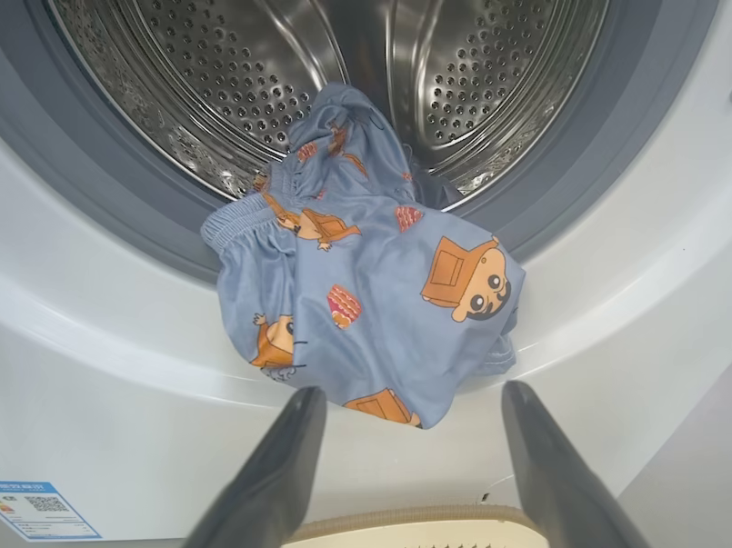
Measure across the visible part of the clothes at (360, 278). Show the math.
Physical size: about 12.5 cm
Edge pixels: (261, 369), (437, 209)
Apparent size = sqrt((437 - 261)^2 + (369 - 209)^2) = 238 px
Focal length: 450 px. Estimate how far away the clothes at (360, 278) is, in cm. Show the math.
Distance from the camera = focal length * physical size / apparent size = 450 * 12.5 / 238 = 23.6 cm
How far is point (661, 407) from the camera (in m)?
0.332
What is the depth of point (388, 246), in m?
0.243
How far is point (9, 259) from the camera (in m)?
0.211
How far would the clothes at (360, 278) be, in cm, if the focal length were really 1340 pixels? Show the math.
Distance from the camera = focal length * physical size / apparent size = 1340 * 12.5 / 238 = 70.4 cm
